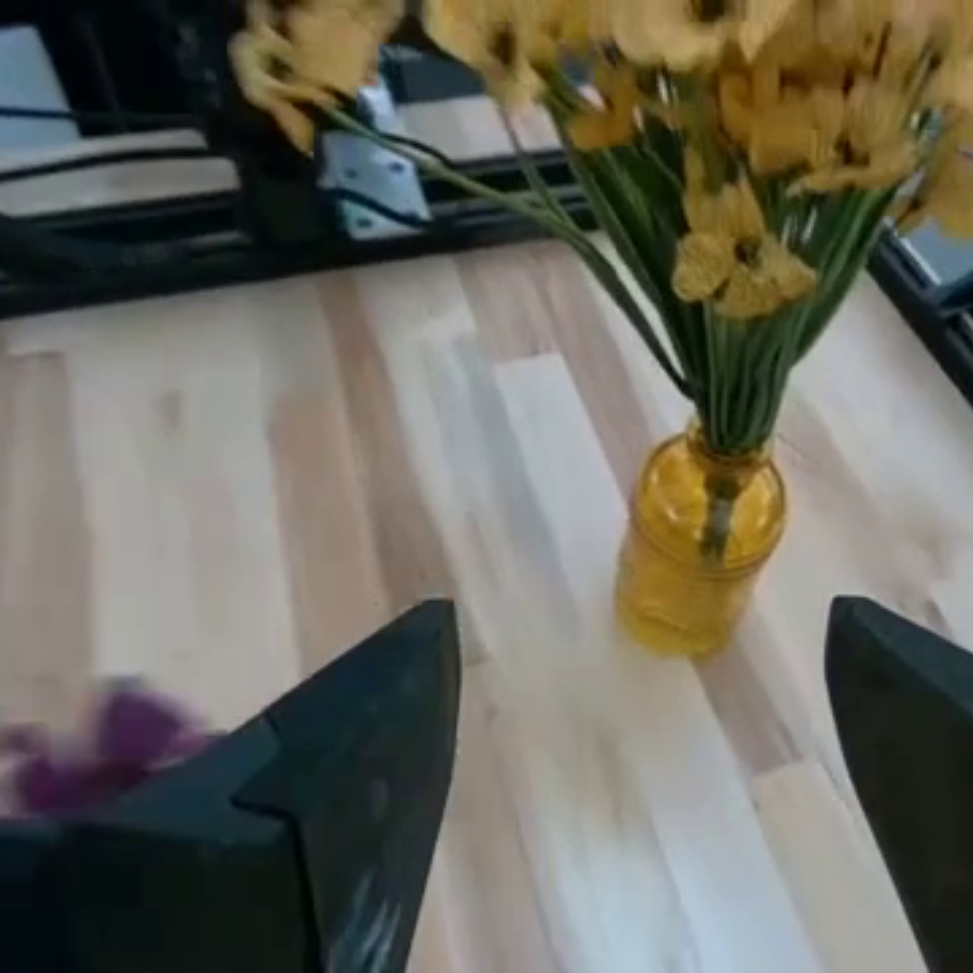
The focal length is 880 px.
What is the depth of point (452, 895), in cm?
34.9
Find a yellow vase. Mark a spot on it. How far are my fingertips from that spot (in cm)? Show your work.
Where the fingertips would meet: at (647, 638), depth ≈ 10.9 cm
Yellow vase: at (709, 498), depth ≈ 34.9 cm
Ahead = object depth - fingertip depth = 34.9 - 10.9 = 24.0 cm
Right of the fingertips ≈ 4.8 cm
Down from the fingertips ≈ -1.5 cm
Distance = √(ahead² + right² + down²) = √(24.0² + 4.8² + (-1.5)²) = 24.5 cm
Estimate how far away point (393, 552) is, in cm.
44.4
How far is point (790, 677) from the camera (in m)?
0.416
